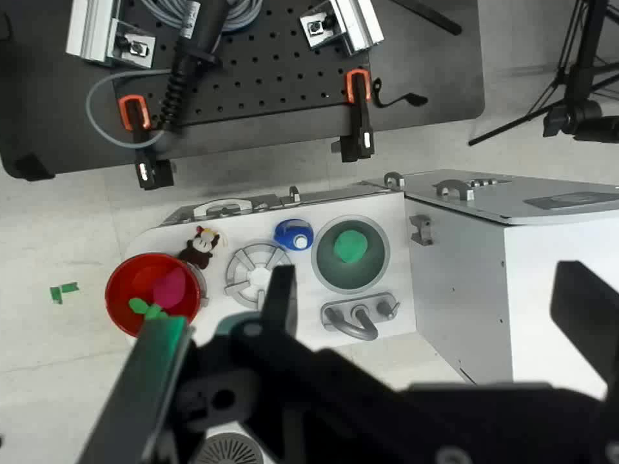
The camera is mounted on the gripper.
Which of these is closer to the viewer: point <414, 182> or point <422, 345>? point <414, 182>
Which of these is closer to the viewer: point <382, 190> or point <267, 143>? point <267, 143>
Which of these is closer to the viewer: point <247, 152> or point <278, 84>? point <278, 84>
